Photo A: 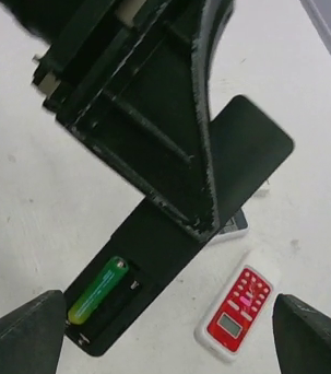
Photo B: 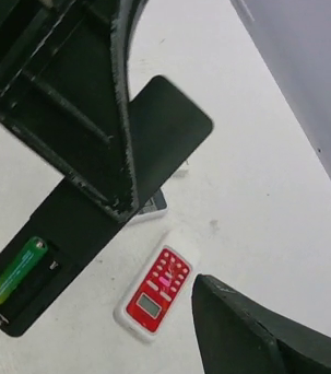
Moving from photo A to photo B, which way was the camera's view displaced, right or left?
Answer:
right
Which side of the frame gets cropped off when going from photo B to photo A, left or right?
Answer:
right
